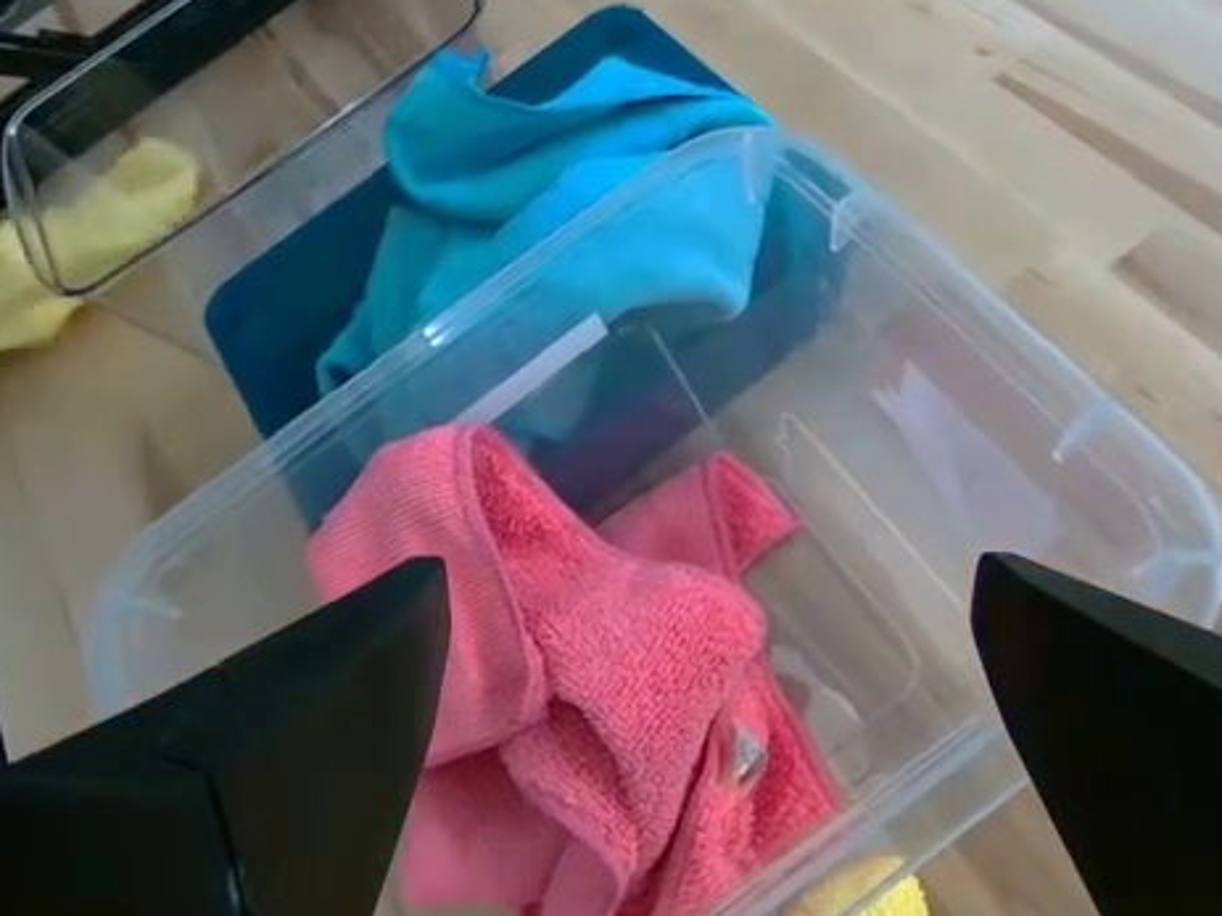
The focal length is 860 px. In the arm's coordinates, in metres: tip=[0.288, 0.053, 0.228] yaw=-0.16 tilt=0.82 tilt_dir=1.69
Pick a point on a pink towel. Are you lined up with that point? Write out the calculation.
Pink towel: at (621, 785)
Going straight down, the gripper lands at: (850, 751)
Offset right in the picture ≈ -0.057 m
Offset up in the picture ≈ -0.016 m
Picture right, in the arm's axes = (cos(yaw), sin(yaw)) = (cos(-0.16), sin(-0.16)) = (0.987, -0.159)
Picture up, in the arm's axes = (-sin(yaw), cos(yaw)) = (0.159, 0.987)
Move = offset right * picture right + offset up * picture up = -0.057 * (0.987, -0.159) + (-0.016) * (0.159, 0.987) = (-0.059, -0.007) m
New position = tip + move = (0.288, 0.053) + (-0.059, -0.007) = (0.229, 0.046) m
Distance to move = sqrt((-0.059)^2 + (-0.007)^2) = 0.059 m
Lined up (within 0.02 m)? 0.059 >= 0.02, so no
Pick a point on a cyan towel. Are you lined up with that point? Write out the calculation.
Cyan towel: at (505, 164)
Going straight down, the gripper lands at: (850, 751)
Offset right in the picture ≈ -0.102 m
Offset up in the picture ≈ 0.203 m
Picture right, in the arm's axes = (cos(yaw), sin(yaw)) = (cos(-0.16), sin(-0.16)) = (0.987, -0.159)
Picture up, in the arm's axes = (-sin(yaw), cos(yaw)) = (0.159, 0.987)
Move = offset right * picture right + offset up * picture up = -0.102 * (0.987, -0.159) + 0.203 * (0.159, 0.987) = (-0.068, 0.217) m
New position = tip + move = (0.288, 0.053) + (-0.068, 0.217) = (0.220, 0.270) m
Distance to move = sqrt((-0.068)^2 + 0.217^2) = 0.227 m
Lined up (within 0.02 m)? 0.227 >= 0.02, so no
